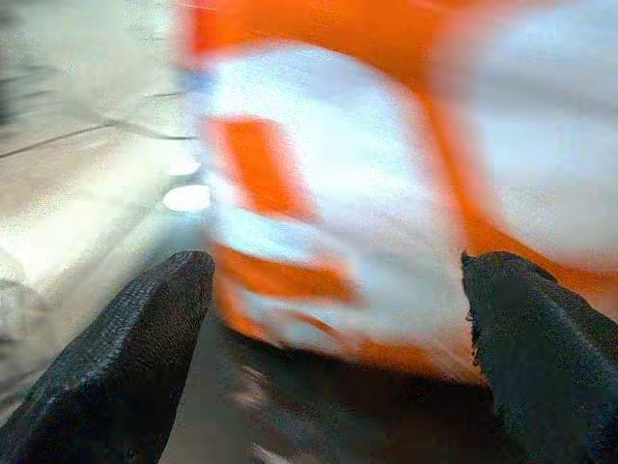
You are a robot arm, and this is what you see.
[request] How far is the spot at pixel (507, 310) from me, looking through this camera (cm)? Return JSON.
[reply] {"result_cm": 8.4}
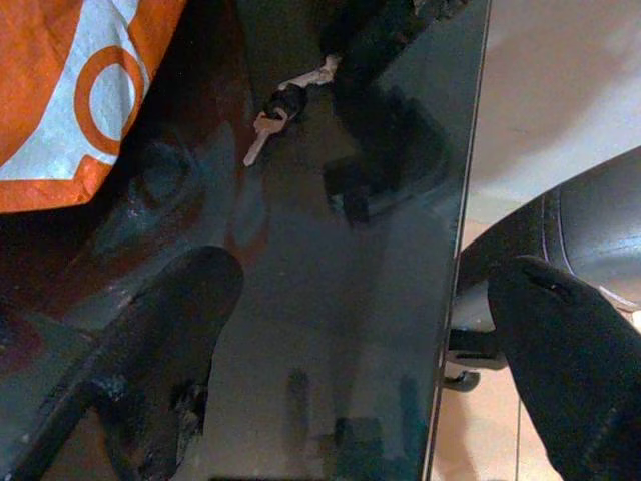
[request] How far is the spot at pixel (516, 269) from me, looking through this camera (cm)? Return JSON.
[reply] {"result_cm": 9.2}
